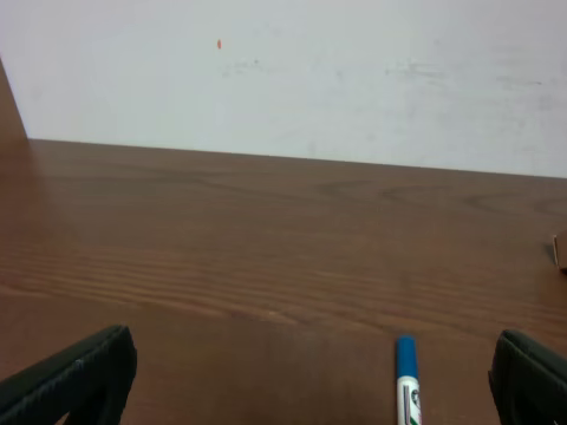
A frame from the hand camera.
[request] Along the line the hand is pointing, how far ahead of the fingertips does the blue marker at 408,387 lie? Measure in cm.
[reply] 11.0
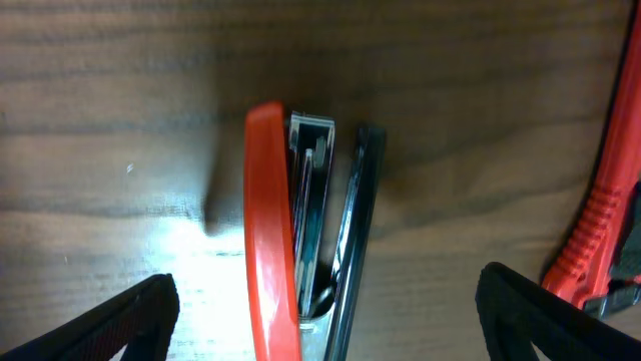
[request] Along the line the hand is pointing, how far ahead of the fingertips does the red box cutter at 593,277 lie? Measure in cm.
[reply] 2.2
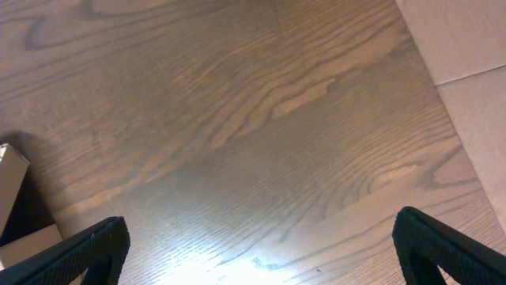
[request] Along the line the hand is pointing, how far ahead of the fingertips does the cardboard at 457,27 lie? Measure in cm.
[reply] 33.2
